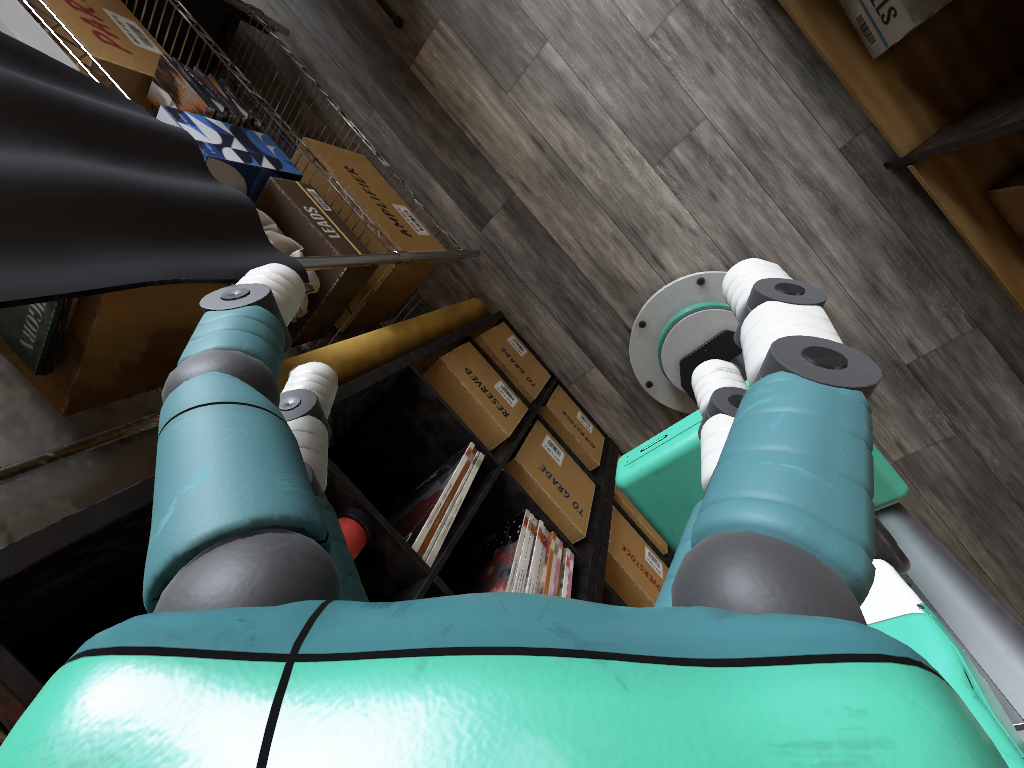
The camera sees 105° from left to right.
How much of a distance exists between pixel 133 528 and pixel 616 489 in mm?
1191

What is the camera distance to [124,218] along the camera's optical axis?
0.412 meters

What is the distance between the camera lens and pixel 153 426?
77.0 cm

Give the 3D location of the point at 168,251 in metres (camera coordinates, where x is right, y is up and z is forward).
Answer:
(-0.388, 0.150, 0.442)

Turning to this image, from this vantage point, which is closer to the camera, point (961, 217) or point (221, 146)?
point (221, 146)

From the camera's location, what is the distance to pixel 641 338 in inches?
52.55

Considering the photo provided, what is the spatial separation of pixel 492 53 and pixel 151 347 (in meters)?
1.261

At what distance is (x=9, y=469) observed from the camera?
0.594 meters

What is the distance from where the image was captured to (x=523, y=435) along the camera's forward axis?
107.3 centimetres

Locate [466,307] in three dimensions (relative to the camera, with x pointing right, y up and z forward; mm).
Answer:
(-159, 268, 1371)

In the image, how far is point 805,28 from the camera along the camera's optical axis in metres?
0.937

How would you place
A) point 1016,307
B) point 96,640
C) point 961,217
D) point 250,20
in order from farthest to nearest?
1. point 250,20
2. point 1016,307
3. point 961,217
4. point 96,640

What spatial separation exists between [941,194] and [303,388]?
147.1 centimetres

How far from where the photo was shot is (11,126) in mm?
385

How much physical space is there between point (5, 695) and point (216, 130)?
0.966m

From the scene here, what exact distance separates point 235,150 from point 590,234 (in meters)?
0.982

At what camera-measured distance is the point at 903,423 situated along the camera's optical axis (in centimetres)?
122.5

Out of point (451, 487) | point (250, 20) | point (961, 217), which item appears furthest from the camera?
point (250, 20)

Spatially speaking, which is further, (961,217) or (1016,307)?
(1016,307)

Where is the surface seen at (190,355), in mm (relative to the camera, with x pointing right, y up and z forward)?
(-65, 6, 79)

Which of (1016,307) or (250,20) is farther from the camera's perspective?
(250,20)

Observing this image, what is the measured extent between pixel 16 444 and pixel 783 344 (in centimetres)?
105.7

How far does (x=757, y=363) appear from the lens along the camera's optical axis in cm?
8.3
